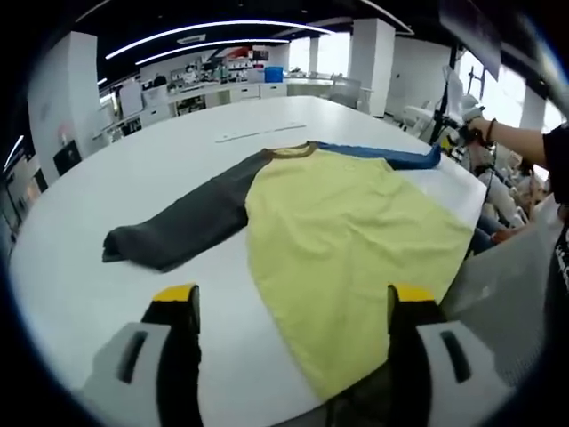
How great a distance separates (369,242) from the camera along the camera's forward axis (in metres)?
0.239

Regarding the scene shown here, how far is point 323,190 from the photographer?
12.40 inches

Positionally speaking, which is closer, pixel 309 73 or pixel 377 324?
pixel 377 324

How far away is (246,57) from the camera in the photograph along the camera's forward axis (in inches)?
176.98

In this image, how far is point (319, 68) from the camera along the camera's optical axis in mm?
4901

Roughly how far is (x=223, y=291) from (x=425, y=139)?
2691 millimetres

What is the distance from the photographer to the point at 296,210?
277mm

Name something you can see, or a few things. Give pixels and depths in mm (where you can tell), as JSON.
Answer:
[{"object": "garment", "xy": [346, 232], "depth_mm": 250}, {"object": "dark grey sleeve", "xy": [178, 227], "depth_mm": 242}, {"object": "white table", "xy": [79, 267]}]

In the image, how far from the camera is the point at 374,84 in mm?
3342

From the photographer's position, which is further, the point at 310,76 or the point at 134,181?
the point at 310,76

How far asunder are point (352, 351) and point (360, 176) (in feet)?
1.008

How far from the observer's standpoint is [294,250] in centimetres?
22.7

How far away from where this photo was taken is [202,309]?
16.6 cm

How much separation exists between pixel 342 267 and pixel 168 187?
0.355m

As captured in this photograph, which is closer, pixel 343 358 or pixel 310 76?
pixel 343 358

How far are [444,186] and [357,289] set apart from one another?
0.396 metres

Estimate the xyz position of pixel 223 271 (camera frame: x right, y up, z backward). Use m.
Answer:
(-0.081, -0.075, -0.205)

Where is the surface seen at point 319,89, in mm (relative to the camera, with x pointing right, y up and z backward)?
(488, 2089, -2790)
